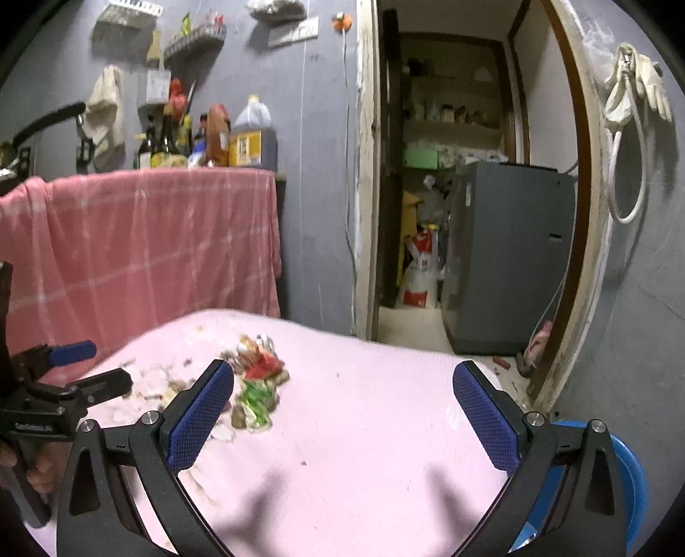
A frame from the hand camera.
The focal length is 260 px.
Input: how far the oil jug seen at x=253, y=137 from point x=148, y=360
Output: Roughly 0.602 m.
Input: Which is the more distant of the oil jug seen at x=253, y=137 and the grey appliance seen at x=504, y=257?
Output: The grey appliance.
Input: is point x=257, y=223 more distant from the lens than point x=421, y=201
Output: No.
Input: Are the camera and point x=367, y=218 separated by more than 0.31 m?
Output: Yes.
